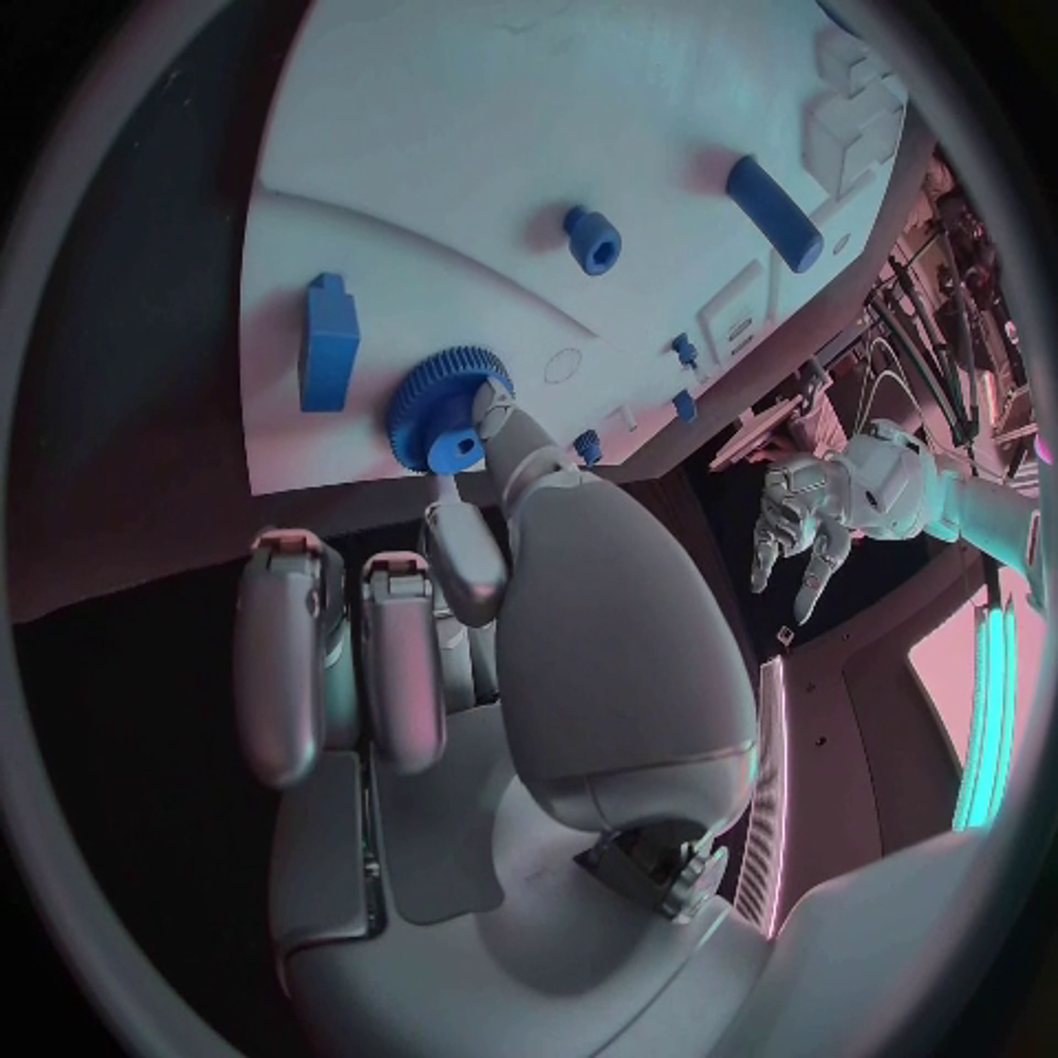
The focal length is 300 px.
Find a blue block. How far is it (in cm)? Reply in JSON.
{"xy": [333, 340], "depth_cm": 5.5}
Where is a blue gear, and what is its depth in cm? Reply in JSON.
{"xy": [439, 411], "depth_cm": 11.4}
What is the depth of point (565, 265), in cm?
8.4
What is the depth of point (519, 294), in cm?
9.8
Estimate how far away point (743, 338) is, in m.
0.198
